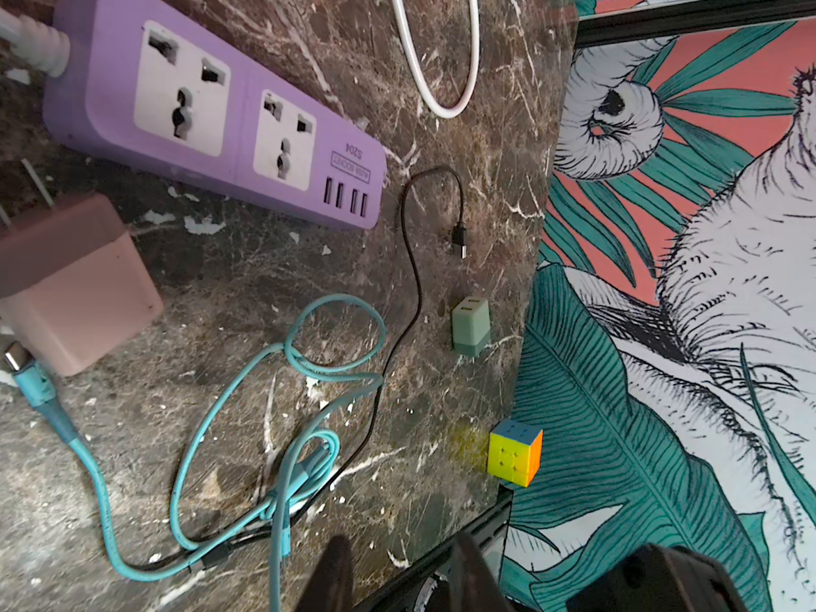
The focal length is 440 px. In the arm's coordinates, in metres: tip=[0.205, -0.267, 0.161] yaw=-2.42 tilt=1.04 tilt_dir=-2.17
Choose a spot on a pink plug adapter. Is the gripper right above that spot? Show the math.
Pink plug adapter: pixel (65, 279)
Spot straight below the gripper: (67, 394)
Error right in the picture ≈ -0.004 m
Error up in the picture ≈ 0.045 m
Picture right, in the arm's axes = (cos(yaw), sin(yaw)) = (cos(-2.42), sin(-2.42)) = (-0.751, -0.661)
Picture up, in the arm's axes = (-sin(yaw), cos(yaw)) = (0.661, -0.751)
Move = error right × picture right + error up × picture up = -0.004 × (-0.751, -0.661) + 0.045 × (0.661, -0.751) = (0.033, -0.031) m
Target = tip + move = (0.205, -0.267) + (0.033, -0.031) = (0.238, -0.298) m
Length of the move = √(0.033² + (-0.031)²) = 0.045 m
Lined up (within 0.02 m)? 0.045 ≥ 0.02, so no
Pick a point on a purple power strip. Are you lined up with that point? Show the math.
Purple power strip: pixel (215, 107)
Spot straight below the gripper: (67, 394)
Error right in the picture ≈ 0.052 m
Error up in the picture ≈ 0.100 m
Picture right, in the arm's axes = (cos(yaw), sin(yaw)) = (cos(-2.42), sin(-2.42)) = (-0.751, -0.661)
Picture up, in the arm's axes = (-sin(yaw), cos(yaw)) = (0.661, -0.751)
Move = error right × picture right + error up × picture up = 0.052 × (-0.751, -0.661) + 0.100 × (0.661, -0.751) = (0.027, -0.109) m
Target = tip + move = (0.205, -0.267) + (0.027, -0.109) = (0.232, -0.376) m
Length of the move = √(0.027² + (-0.109)²) = 0.112 m
Lined up (within 0.02 m)? 0.112 ≥ 0.02, so no
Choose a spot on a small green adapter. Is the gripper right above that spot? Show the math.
Small green adapter: pixel (469, 325)
Spot straight below the gripper: (67, 394)
Error right in the picture ≈ 0.327 m
Error up in the picture ≈ -0.055 m (measured parallel to the ground, though from here the point appears above the landing spot)
Picture right, in the arm's axes = (cos(yaw), sin(yaw)) = (cos(-2.42), sin(-2.42)) = (-0.751, -0.661)
Picture up, in the arm's axes = (-sin(yaw), cos(yaw)) = (0.661, -0.751)
Move = error right × picture right + error up × picture up = 0.327 × (-0.751, -0.661) + (-0.055) × (0.661, -0.751) = (-0.282, -0.175) m
Target = tip + move = (0.205, -0.267) + (-0.282, -0.175) = (-0.077, -0.442) m
Length of the move = √((-0.282)² + (-0.175)²) = 0.332 m
Lined up (within 0.02 m)? 0.332 ≥ 0.02, so no
